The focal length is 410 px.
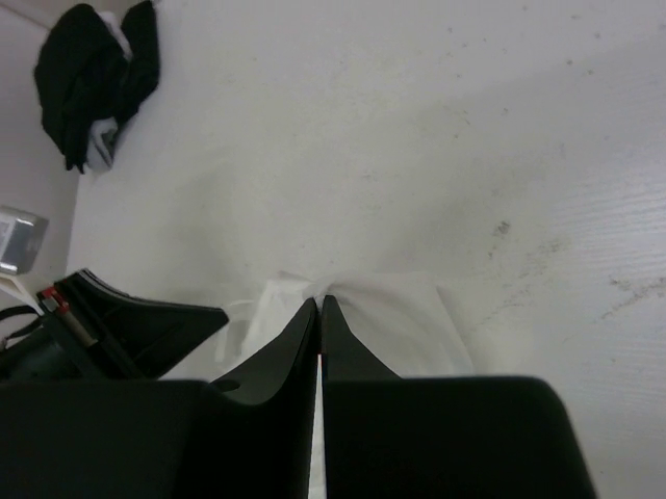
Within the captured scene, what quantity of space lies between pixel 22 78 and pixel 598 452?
0.961 meters

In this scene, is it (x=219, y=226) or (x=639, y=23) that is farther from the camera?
(x=219, y=226)

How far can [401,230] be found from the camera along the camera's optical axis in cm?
30.4

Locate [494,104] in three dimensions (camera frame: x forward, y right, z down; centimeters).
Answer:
(27.4, 10.8, -10.0)

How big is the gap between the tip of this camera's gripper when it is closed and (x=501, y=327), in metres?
0.149

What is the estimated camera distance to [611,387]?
0.696ft

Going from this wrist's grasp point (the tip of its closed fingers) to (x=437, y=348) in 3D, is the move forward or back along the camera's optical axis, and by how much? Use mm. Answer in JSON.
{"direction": "forward", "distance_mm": 122}

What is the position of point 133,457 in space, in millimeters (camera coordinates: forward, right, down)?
(30, -15, 15)

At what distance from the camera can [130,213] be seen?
57.5 centimetres

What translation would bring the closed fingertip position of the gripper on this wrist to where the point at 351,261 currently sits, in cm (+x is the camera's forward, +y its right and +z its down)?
(17.8, 1.8, -1.3)

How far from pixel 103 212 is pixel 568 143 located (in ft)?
2.078

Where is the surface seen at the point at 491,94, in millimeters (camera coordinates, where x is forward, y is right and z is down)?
(277, 107, -108)

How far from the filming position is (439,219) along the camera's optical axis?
286mm

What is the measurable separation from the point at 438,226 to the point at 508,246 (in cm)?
5.0

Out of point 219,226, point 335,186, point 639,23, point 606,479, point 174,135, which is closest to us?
point 606,479

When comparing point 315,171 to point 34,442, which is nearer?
point 34,442

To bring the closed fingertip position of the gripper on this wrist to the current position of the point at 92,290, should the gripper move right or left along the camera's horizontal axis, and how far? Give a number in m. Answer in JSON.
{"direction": "left", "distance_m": 0.170}

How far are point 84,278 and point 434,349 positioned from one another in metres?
0.251

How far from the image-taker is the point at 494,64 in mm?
278

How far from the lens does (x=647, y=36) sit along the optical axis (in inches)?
8.89

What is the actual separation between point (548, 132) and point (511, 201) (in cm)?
4.7

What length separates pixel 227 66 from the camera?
0.482 meters

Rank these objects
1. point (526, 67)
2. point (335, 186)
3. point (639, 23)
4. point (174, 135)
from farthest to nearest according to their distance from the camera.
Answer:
point (174, 135)
point (335, 186)
point (526, 67)
point (639, 23)

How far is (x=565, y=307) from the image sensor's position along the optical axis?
0.230 metres

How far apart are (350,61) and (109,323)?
292 millimetres

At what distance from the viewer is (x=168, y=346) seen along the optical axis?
0.323 m

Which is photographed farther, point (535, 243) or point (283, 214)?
point (283, 214)
